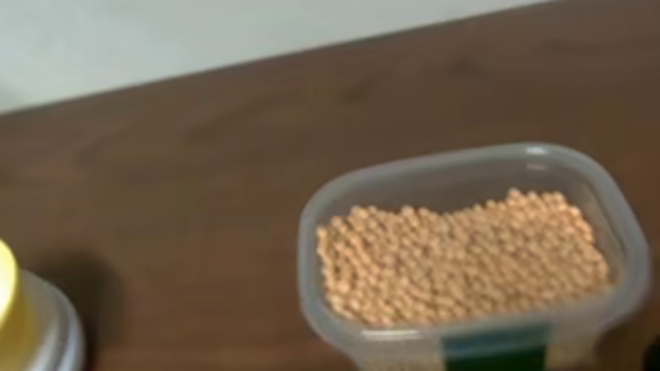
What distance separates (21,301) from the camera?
345 mm

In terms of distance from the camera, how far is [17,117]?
2.100 ft

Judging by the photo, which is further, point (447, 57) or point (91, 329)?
point (447, 57)

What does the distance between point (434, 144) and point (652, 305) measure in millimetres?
188

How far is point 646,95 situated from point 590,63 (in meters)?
0.058

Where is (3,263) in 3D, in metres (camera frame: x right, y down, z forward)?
(-0.182, 0.043, 0.354)

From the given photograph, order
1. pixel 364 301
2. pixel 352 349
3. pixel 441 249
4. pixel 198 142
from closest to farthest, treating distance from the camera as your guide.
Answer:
1. pixel 352 349
2. pixel 364 301
3. pixel 441 249
4. pixel 198 142

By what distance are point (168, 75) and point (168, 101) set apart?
0.149 ft

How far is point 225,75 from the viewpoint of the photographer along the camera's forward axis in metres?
0.618

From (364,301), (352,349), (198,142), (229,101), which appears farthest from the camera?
(229,101)

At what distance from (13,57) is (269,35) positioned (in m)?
0.246

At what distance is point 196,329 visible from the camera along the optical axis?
39.8cm

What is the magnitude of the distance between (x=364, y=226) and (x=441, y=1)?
0.330 meters

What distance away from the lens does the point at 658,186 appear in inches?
16.51

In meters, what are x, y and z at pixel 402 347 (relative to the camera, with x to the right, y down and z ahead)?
(0.031, 0.070, 0.283)

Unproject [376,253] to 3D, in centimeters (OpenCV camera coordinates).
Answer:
(2.4, 3.5, 34.4)

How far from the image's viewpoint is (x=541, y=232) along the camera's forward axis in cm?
34.0

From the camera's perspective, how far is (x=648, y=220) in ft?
1.315

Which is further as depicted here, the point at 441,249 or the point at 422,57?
the point at 422,57

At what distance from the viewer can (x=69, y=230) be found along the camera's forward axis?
0.491m

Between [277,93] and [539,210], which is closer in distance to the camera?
[539,210]

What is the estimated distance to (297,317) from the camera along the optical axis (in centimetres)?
39.0

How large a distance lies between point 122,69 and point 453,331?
0.466m
